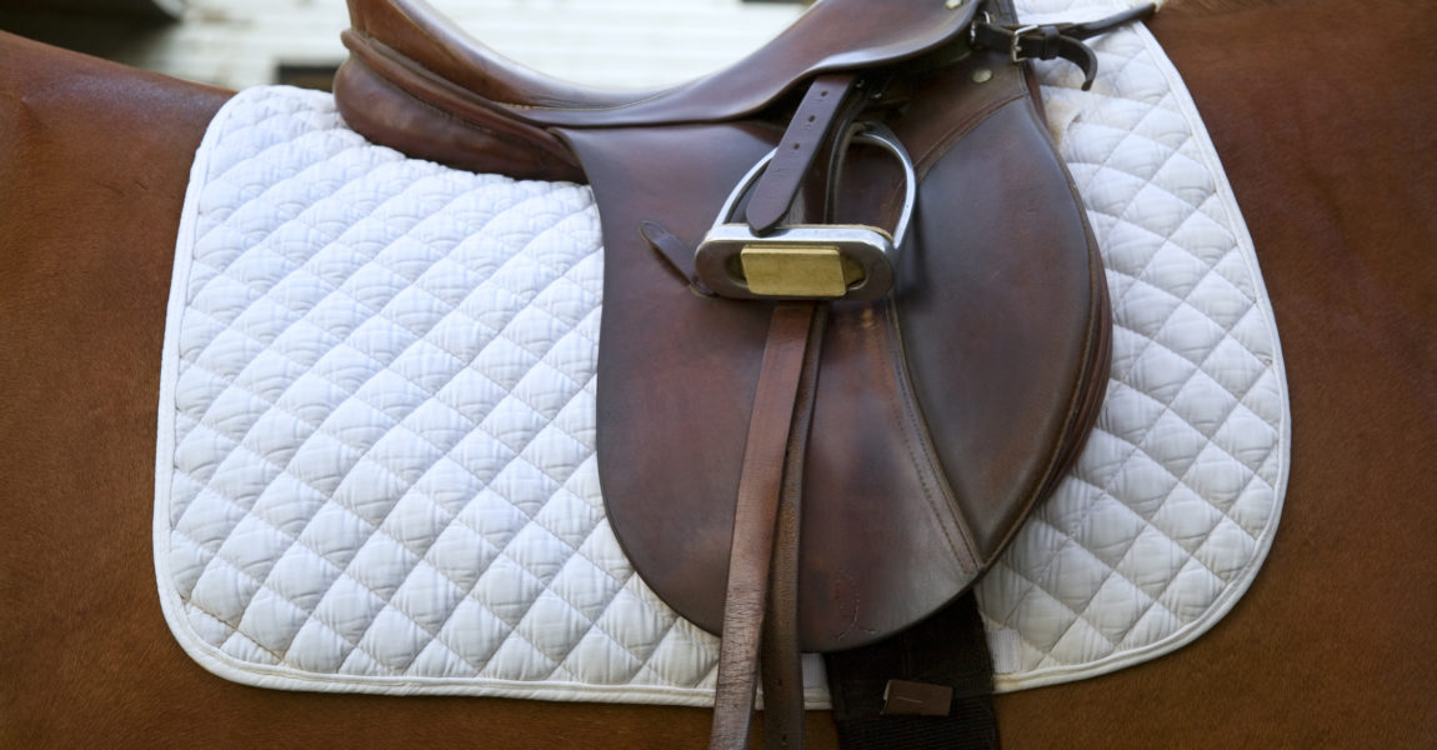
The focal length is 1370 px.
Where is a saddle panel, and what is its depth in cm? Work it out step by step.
Pixel: (887, 368)
Edge pixels: (620, 540), (1072, 191)
Span in pixels = √((1072 − 620)² + (540 − 191)²) = 571 px
Actual span ≈ 33.0 cm
Depth = focal length × actual span / span in pixels = 1370 × 33.0 / 571 = 79.2 cm
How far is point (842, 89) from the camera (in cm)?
86.2
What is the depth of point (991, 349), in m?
0.773
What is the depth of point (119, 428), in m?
0.825
